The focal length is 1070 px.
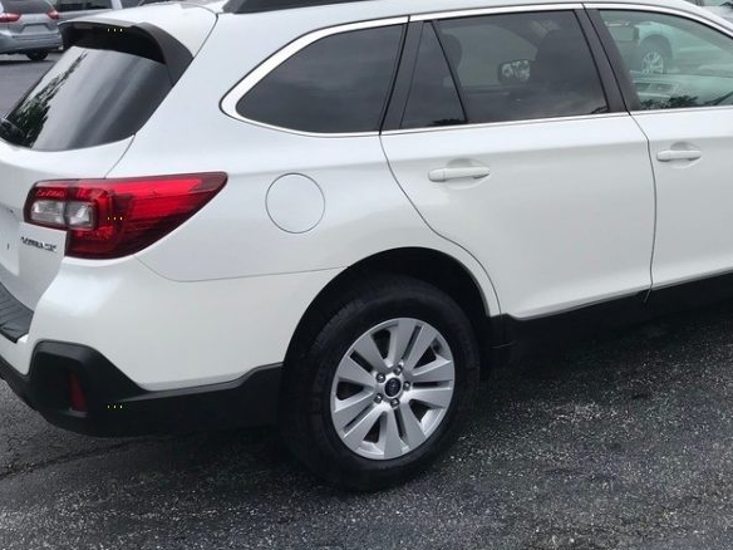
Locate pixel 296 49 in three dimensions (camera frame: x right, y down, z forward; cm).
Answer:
(-23, -75, 354)

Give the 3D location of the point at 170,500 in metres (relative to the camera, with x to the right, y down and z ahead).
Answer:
(-0.67, 0.77, 3.75)

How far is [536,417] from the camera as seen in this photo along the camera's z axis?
4.23 meters

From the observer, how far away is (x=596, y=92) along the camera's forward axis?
13.3 feet

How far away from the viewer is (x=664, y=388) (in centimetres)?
442

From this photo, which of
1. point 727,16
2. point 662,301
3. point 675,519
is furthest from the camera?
point 727,16

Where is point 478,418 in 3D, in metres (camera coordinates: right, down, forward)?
(0.45, 0.57, 4.27)

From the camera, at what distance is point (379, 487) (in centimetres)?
368

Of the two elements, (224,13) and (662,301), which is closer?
(224,13)

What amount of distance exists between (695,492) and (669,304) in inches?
38.3

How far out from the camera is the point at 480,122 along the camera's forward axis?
3.77 metres

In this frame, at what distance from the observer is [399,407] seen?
3639 mm

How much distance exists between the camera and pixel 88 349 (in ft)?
10.5

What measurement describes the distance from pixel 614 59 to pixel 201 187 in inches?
72.2

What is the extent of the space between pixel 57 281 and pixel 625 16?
2.45m

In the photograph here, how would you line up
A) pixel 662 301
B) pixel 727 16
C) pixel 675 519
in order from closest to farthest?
pixel 675 519 → pixel 662 301 → pixel 727 16

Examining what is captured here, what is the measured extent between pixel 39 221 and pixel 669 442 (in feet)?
7.67

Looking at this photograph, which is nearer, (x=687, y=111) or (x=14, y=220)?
(x=14, y=220)

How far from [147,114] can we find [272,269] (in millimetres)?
616

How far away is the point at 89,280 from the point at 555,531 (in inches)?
63.8

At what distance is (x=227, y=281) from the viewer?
326 centimetres

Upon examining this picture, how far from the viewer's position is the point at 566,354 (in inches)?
194
